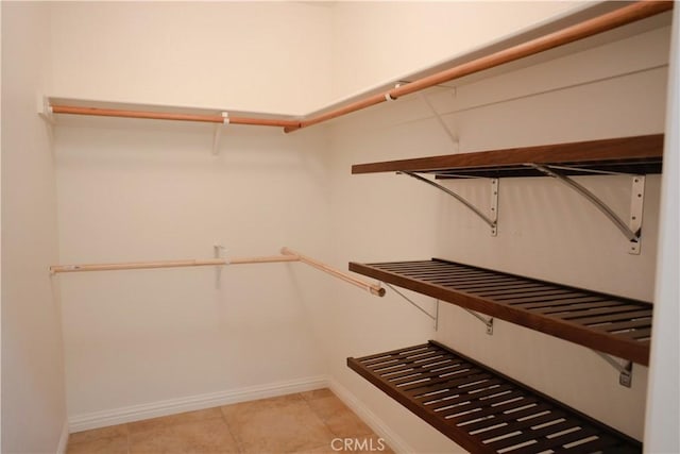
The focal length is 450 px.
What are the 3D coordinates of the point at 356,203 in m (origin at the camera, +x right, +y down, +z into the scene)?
(0.09, -0.13, 2.50)

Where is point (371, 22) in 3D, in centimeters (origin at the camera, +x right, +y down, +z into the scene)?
(16, -106, 233)

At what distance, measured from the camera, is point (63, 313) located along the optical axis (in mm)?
2266

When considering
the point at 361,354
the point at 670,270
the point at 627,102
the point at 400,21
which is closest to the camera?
the point at 670,270

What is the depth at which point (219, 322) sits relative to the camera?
2594 mm

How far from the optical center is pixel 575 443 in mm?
1075

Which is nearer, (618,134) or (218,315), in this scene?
(618,134)

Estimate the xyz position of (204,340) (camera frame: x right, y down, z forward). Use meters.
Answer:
(-0.78, 0.65, 2.57)

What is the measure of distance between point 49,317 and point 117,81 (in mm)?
1199

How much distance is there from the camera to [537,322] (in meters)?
0.88

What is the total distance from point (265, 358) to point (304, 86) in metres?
1.67

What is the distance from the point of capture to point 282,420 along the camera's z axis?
245cm

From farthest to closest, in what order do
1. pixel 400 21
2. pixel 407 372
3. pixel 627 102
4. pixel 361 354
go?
1. pixel 361 354
2. pixel 400 21
3. pixel 407 372
4. pixel 627 102

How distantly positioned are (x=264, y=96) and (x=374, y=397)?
1.79m

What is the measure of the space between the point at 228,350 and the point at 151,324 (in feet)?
1.52

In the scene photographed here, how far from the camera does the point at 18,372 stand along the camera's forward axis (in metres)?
1.34

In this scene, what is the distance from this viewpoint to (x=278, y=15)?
261cm

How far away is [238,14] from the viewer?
252 centimetres

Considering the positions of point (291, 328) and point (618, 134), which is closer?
point (618, 134)

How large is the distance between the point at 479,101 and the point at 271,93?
4.66 feet

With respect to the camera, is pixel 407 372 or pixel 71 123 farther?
pixel 71 123

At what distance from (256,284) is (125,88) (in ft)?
4.17

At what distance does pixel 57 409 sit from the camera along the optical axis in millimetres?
2016
